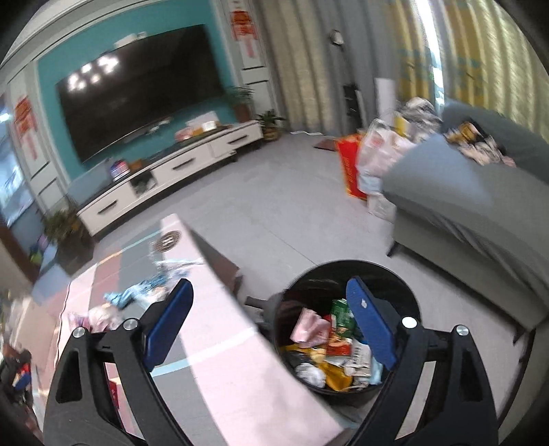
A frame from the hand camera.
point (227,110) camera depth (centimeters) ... 207
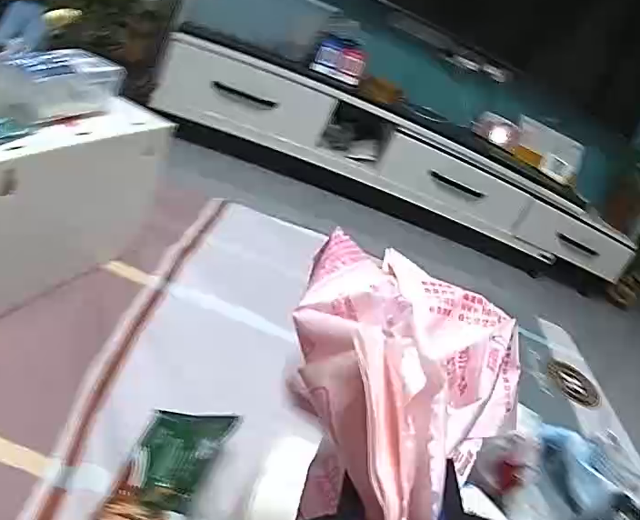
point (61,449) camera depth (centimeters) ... 27
